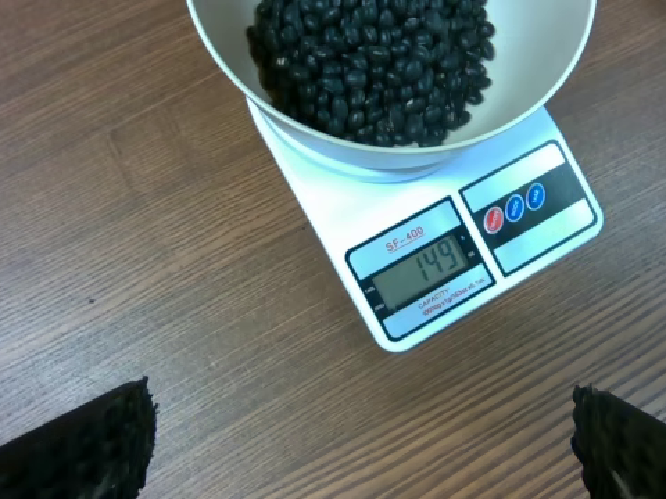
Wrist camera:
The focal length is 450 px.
Shift the hand to face the white bowl located at x=544, y=27: how much over and up or down? Reply in plain English. -> The planar move that aligns the end effector with the white bowl located at x=544, y=27 is 8.0 cm right and 7.4 cm up.
How much more forward travel do the fingers need to be level with the white bowl located at x=544, y=27? Reply in plain English. -> Along the tool axis, the white bowl located at x=544, y=27 sits beyond the tool tip by 16.5 cm.
If the gripper were to line up with the white scale located at x=436, y=237, would it shift left or right? Reply in plain English. -> Relative to my fingers, the white scale located at x=436, y=237 is on my right.
how far forward must the claw go to be level with the white scale located at x=436, y=237
Reply in plain English. -> To be level with the white scale located at x=436, y=237, the gripper must still advance 15.5 cm.
